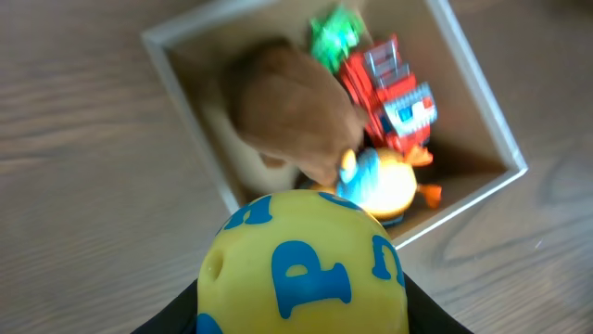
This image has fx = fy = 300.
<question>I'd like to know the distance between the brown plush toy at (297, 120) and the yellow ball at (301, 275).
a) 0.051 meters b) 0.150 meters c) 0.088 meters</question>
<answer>b) 0.150 meters</answer>
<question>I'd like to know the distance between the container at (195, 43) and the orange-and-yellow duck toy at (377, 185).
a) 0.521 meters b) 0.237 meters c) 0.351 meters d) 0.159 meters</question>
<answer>d) 0.159 meters</answer>
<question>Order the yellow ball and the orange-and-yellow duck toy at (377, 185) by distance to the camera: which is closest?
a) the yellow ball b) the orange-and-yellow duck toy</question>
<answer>a) the yellow ball</answer>
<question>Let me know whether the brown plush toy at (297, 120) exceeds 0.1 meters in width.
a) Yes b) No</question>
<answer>b) No</answer>
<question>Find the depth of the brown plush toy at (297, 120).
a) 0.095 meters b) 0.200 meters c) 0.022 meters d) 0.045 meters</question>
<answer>b) 0.200 meters</answer>
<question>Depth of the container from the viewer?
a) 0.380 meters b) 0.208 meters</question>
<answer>b) 0.208 meters</answer>
